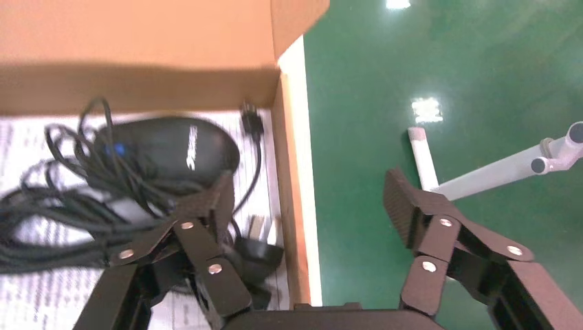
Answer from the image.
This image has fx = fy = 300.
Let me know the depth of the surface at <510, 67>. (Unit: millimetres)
1128 mm or so.
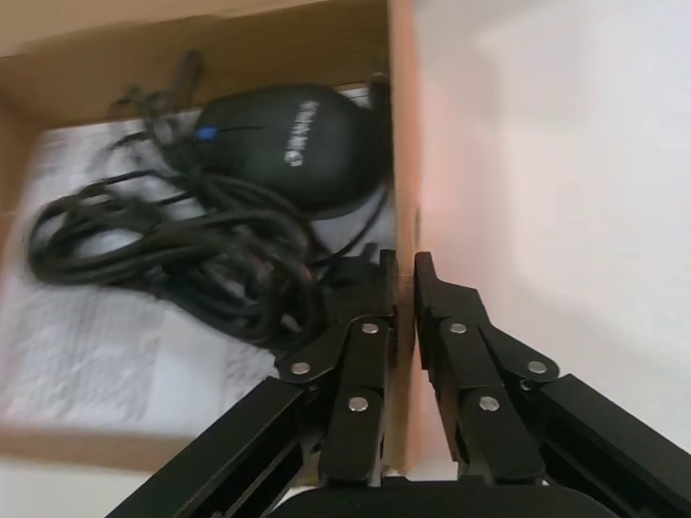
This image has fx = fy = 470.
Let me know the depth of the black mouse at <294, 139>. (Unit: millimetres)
191 mm or so.
